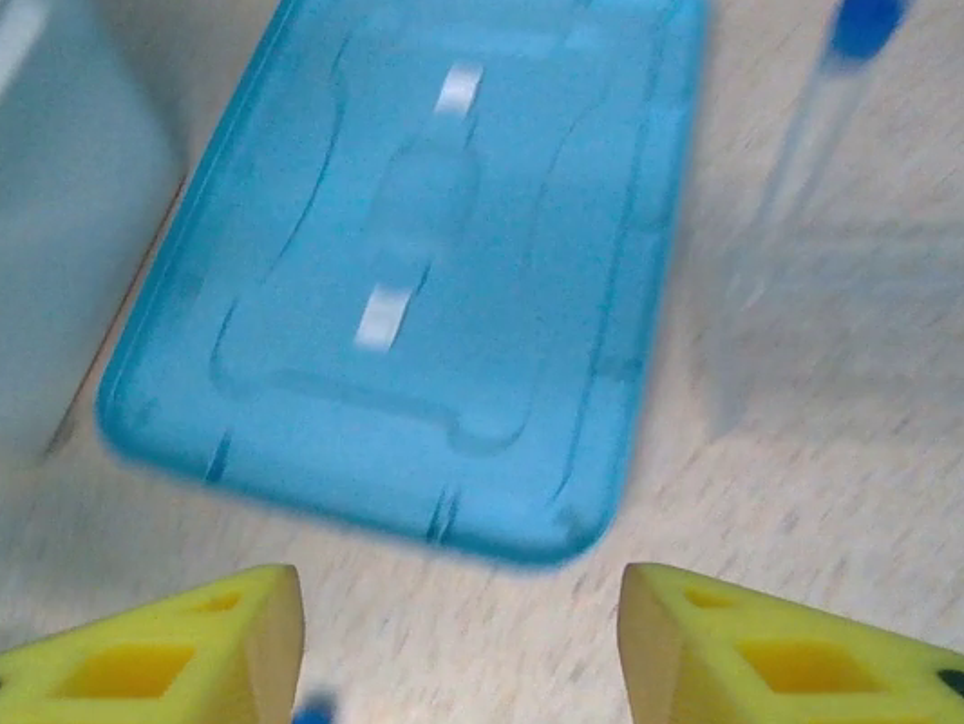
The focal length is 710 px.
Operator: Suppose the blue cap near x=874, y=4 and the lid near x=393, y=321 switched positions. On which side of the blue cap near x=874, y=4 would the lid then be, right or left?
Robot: right
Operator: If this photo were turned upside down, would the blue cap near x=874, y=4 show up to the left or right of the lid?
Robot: left
